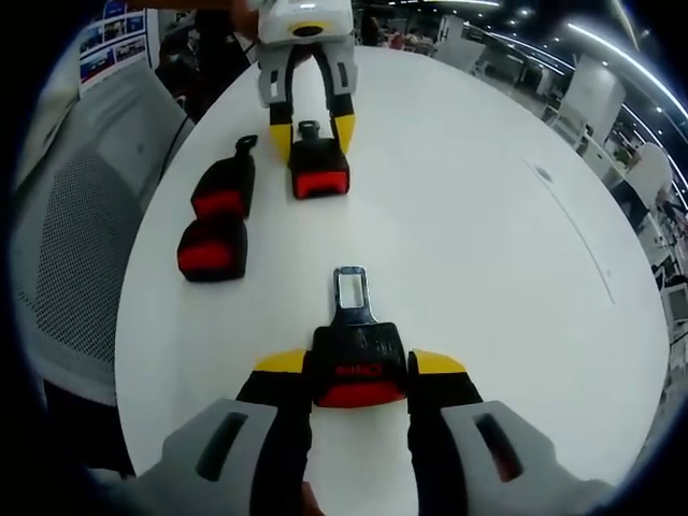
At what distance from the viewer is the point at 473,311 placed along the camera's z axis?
0.157 m

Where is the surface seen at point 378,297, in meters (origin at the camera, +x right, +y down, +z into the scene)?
(0.020, 0.028, 0.159)

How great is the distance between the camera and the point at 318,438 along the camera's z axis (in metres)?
0.103

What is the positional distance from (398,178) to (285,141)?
12.4cm

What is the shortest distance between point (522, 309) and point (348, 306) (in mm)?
159

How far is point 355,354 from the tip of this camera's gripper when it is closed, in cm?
1.8

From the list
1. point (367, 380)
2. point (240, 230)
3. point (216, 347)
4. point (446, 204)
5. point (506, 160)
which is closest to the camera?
point (367, 380)

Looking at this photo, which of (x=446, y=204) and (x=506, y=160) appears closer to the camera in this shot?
(x=446, y=204)

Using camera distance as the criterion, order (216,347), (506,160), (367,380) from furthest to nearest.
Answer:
(506,160) > (216,347) > (367,380)

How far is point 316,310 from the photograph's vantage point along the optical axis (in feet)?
0.491

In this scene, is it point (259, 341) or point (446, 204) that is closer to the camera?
point (259, 341)

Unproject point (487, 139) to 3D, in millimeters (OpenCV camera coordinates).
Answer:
(249, -215, 320)

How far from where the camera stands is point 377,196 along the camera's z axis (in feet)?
0.704

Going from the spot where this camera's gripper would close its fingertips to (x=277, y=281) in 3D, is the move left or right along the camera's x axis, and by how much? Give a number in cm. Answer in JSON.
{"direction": "left", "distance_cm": 5.7}

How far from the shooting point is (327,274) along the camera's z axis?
0.542 feet

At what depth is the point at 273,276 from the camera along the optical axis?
6.31 inches

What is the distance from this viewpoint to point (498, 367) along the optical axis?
0.434ft

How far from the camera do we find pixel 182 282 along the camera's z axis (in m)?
0.148

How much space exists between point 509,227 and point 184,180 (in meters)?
0.393

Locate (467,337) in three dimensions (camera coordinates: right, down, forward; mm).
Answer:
(86, 59, 146)

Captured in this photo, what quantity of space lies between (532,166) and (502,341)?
36.7 centimetres

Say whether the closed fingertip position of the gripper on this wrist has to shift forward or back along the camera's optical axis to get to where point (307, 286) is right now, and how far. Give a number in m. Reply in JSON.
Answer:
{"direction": "forward", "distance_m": 0.033}

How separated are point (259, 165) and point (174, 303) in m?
0.173

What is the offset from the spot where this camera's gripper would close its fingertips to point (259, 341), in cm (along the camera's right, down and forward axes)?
(-6.4, -0.7, 0.8)

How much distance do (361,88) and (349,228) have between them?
38.0 cm

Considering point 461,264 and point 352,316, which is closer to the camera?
point 352,316

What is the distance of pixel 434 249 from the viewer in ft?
0.611
